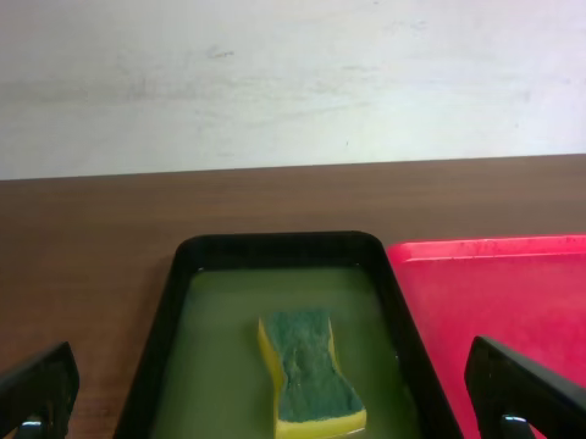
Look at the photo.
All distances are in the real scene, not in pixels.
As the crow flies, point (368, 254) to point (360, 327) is 7.9 cm.
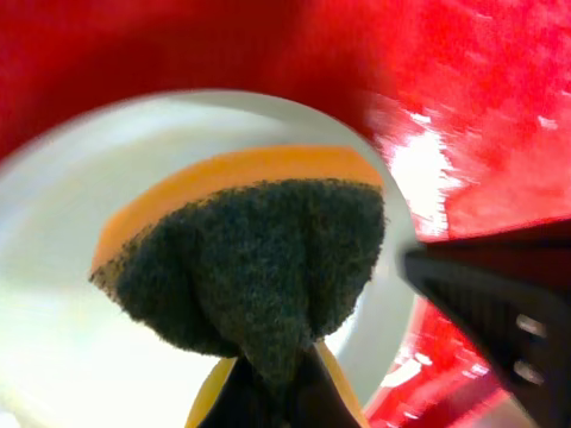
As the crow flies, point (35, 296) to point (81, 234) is 2.7 cm.
